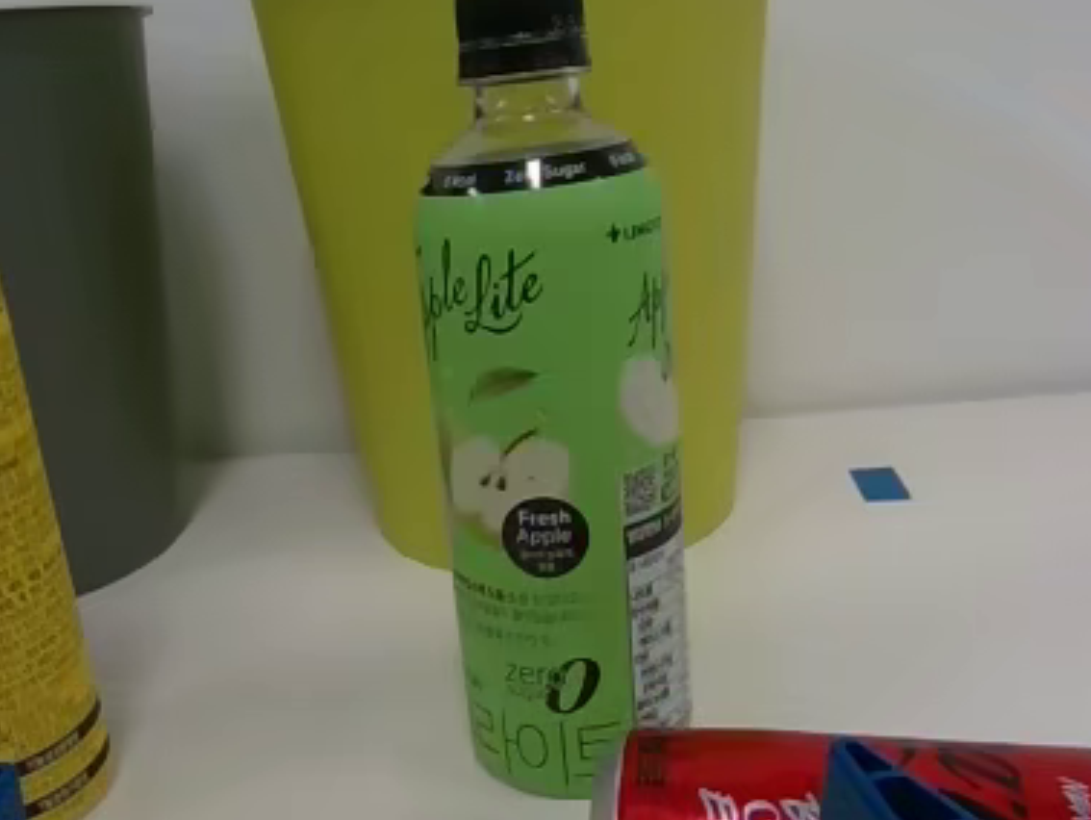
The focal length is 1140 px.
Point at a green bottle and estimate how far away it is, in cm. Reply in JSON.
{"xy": [544, 264], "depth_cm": 25.6}
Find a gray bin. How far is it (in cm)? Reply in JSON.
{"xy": [47, 148], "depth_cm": 41.9}
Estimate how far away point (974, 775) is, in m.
0.213
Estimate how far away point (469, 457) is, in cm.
28.1
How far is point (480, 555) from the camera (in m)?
0.290
